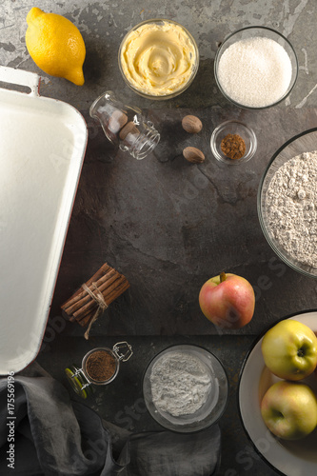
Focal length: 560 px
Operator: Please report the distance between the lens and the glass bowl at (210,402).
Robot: 62.4 centimeters
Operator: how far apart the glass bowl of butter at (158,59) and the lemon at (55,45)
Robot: 11.9 centimeters
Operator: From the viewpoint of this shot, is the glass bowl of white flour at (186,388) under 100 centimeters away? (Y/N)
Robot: Y
